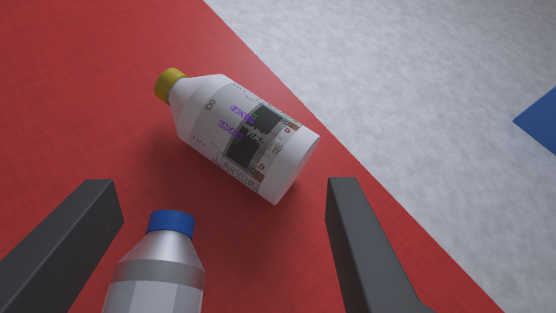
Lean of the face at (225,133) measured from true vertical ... 46°
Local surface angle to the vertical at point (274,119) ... 79°
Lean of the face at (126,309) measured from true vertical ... 69°
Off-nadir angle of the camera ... 34°
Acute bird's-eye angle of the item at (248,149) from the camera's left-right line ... 33°
